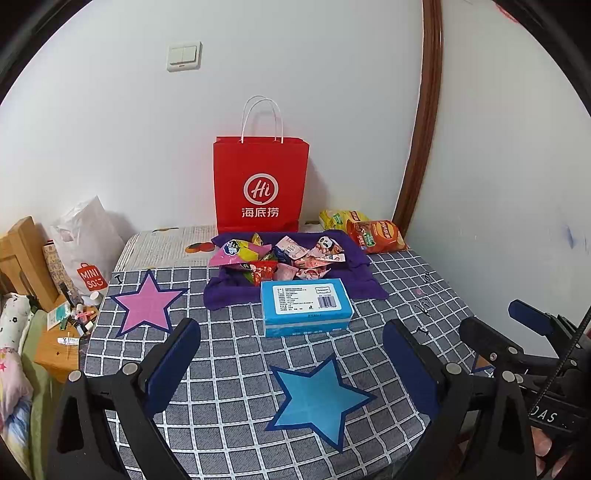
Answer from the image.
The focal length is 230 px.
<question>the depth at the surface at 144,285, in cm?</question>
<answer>43.2 cm</answer>
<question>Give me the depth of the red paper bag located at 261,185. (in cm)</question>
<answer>52.7 cm</answer>
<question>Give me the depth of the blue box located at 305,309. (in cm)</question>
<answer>37.4 cm</answer>
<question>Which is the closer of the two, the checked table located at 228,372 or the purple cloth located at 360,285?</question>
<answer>the checked table</answer>
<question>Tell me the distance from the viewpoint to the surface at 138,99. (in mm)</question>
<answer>390 mm</answer>
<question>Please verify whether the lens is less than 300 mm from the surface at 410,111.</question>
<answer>no</answer>
